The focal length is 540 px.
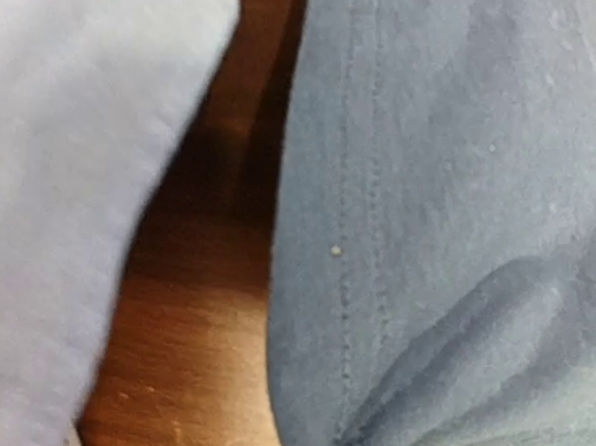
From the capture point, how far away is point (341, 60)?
6.09 inches

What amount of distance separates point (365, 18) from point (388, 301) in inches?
3.32

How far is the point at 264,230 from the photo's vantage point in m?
0.17

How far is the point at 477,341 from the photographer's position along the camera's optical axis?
0.15 metres

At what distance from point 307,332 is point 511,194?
73 mm

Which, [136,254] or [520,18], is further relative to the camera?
[136,254]

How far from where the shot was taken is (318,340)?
0.15 meters

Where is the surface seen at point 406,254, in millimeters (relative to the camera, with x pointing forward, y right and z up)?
(159, 32, -9)

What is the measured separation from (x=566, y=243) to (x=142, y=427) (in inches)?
6.11

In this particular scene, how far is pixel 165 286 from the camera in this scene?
0.559ft

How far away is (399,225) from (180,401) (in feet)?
0.31

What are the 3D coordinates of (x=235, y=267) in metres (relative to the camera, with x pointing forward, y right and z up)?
(0.168, -0.020, -0.014)

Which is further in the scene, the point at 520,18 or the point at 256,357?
the point at 256,357

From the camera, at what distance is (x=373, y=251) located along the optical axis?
0.519ft

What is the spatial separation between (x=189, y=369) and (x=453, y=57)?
130mm

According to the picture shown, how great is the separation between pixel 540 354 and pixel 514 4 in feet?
0.36

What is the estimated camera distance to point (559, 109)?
151mm

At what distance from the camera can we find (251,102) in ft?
0.53

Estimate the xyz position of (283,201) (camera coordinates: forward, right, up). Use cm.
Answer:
(16.1, -0.4, 0.6)

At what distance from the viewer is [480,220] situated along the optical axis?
0.516ft
